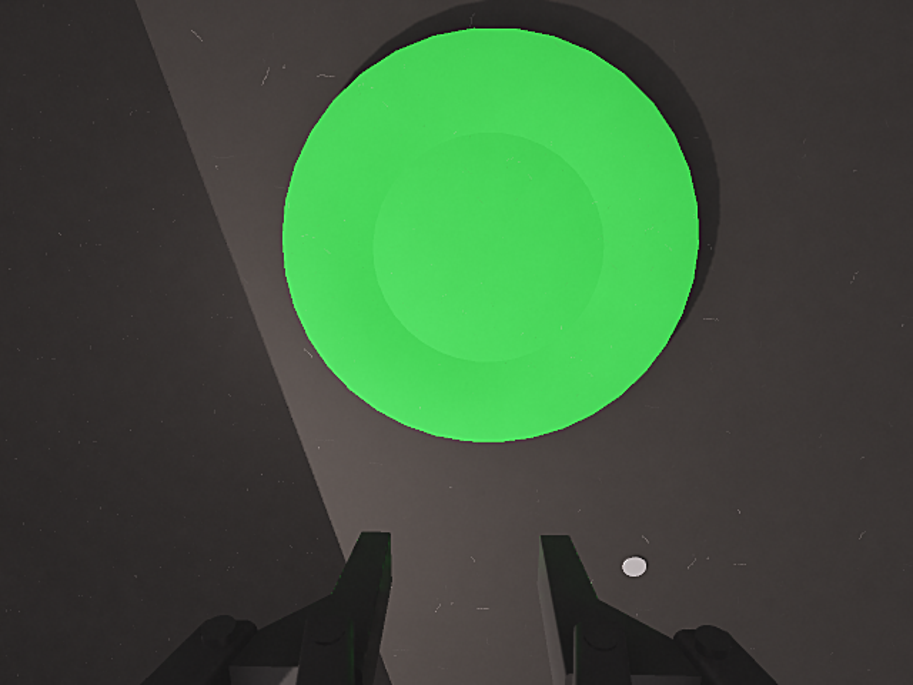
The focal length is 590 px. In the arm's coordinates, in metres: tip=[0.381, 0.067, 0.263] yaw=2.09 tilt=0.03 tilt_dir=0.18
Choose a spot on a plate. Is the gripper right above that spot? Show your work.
Plate: pixel (490, 234)
Going straight down, the gripper lands at: (473, 251)
Offset right in the picture: about 0.011 m
Offset up in the picture: about 0.011 m
Picture right, in the arm's axes = (cos(yaw), sin(yaw)) = (cos(2.09), sin(2.09)) = (-0.496, 0.868)
Picture up, in the arm's axes = (-sin(yaw), cos(yaw)) = (-0.868, -0.496)
Move = offset right * picture right + offset up * picture up = 0.011 * (-0.496, 0.868) + 0.011 * (-0.868, -0.496) = (-0.015, 0.004) m
Target = tip + move = (0.381, 0.067) + (-0.015, 0.004) = (0.366, 0.071) m
Length of the move = sqrt((-0.015)^2 + 0.004^2) = 0.016 m
Lined up (within 0.02 m)? 0.016 < 0.02, so yes
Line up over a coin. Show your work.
Coin: pixel (634, 565)
Going straight down, the gripper lands at: (473, 251)
Offset right in the picture: about 0.131 m
Offset up in the picture: about -0.251 m
Picture right, in the arm's axes = (cos(yaw), sin(yaw)) = (cos(2.09), sin(2.09)) = (-0.496, 0.868)
Picture up, in the arm's axes = (-sin(yaw), cos(yaw)) = (-0.868, -0.496)
Move = offset right * picture right + offset up * picture up = 0.131 * (-0.496, 0.868) + (-0.251) * (-0.868, -0.496) = (0.153, 0.238) m
Target = tip + move = (0.381, 0.067) + (0.153, 0.238) = (0.534, 0.305) m
Length of the move = sqrt(0.153^2 + 0.238^2) = 0.283 m
Lined up before the move (within 0.02 m)? 0.283 >= 0.02, so no
